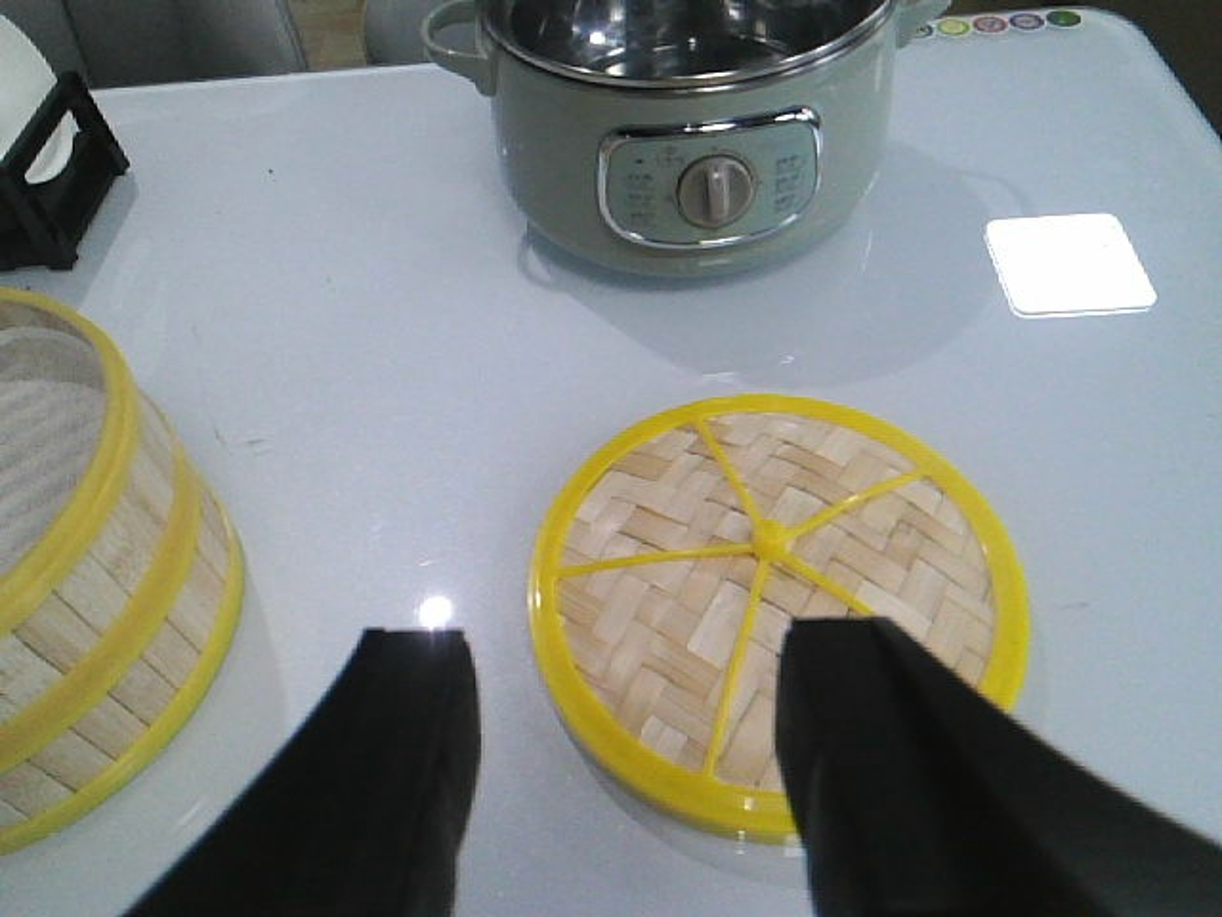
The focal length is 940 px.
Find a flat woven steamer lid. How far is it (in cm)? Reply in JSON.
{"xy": [781, 602], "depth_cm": 39.9}
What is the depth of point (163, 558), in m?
0.397
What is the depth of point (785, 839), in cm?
36.3
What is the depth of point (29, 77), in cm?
64.1
